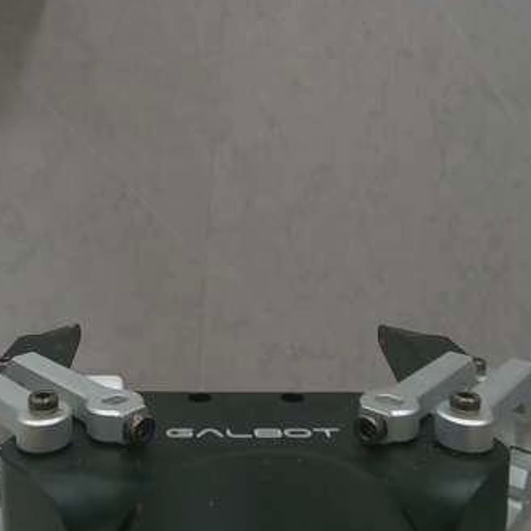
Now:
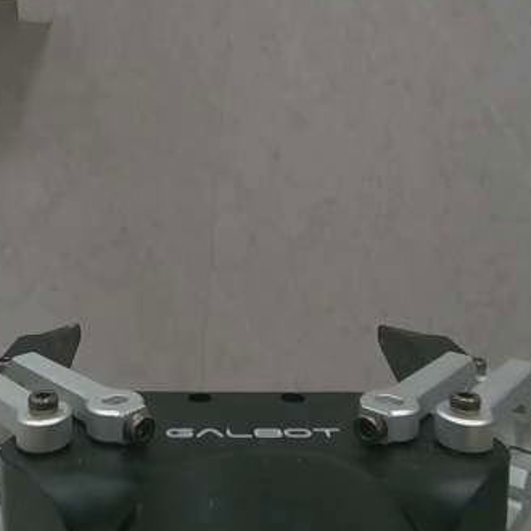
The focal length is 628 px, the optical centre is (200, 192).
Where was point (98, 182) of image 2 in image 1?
[96, 147]
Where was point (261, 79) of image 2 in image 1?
[257, 45]
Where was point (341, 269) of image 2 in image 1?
[337, 234]
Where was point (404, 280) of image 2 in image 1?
[399, 245]
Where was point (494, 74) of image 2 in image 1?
[490, 40]
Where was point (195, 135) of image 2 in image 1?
[192, 101]
